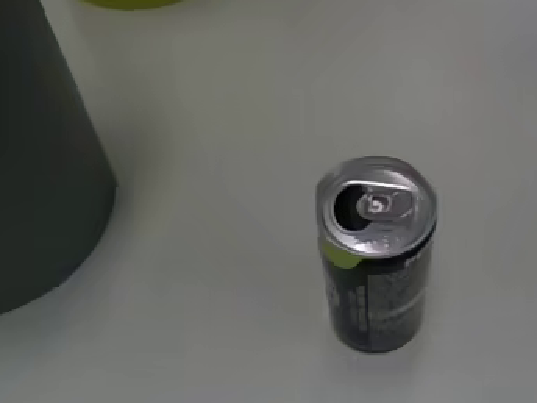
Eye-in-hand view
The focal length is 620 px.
How far should the jaws open to grab the can at column 375, row 253? Answer in centimetres.
4.8
